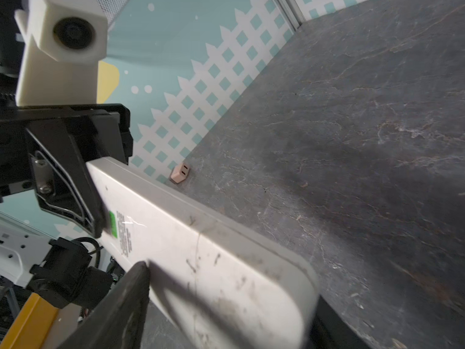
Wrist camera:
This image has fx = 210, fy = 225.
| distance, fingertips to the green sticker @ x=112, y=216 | 61 millimeters |
